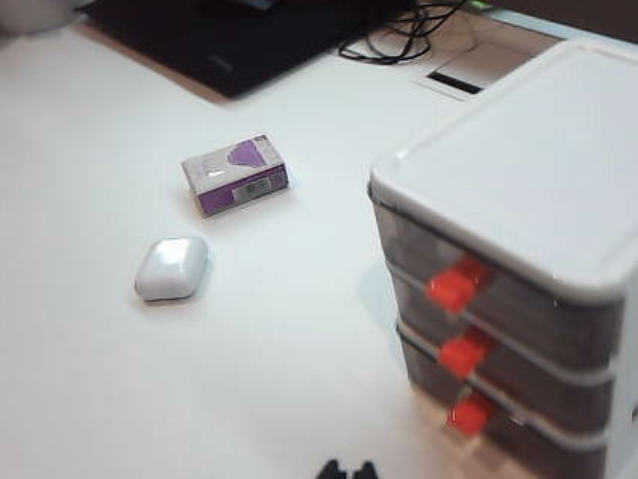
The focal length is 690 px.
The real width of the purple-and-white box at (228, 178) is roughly 3 inches.
